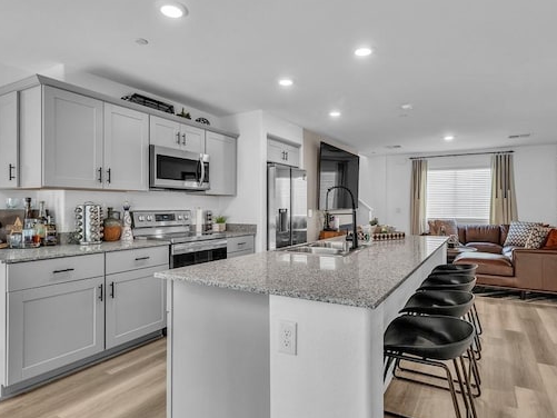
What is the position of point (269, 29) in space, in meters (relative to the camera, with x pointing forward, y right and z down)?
(2.48, -0.06, -1.20)

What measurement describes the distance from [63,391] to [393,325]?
6.96 feet

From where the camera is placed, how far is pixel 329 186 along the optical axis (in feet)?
20.6

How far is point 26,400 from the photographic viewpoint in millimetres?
2381

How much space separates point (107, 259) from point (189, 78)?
1761mm

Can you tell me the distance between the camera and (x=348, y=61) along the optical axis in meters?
2.99

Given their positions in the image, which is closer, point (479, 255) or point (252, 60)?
point (252, 60)

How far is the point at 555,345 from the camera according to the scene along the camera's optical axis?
309 centimetres

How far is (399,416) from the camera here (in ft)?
6.47

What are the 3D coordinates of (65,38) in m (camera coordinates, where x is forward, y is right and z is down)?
(2.68, -1.49, -1.20)

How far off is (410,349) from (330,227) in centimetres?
491

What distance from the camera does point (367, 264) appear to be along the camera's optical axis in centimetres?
212

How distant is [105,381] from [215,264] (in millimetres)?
1276

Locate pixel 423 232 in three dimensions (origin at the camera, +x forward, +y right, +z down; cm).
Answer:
(764, 303, 50)

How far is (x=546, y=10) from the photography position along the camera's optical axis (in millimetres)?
2135

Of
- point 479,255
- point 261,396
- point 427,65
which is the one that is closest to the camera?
point 261,396

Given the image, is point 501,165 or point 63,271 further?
point 501,165

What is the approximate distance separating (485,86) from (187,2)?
9.44ft

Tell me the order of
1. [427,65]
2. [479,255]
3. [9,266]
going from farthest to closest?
[479,255] > [427,65] > [9,266]

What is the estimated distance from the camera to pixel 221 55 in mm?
2932

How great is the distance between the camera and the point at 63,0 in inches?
85.9

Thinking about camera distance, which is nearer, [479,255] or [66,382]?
[66,382]

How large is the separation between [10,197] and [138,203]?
104 centimetres
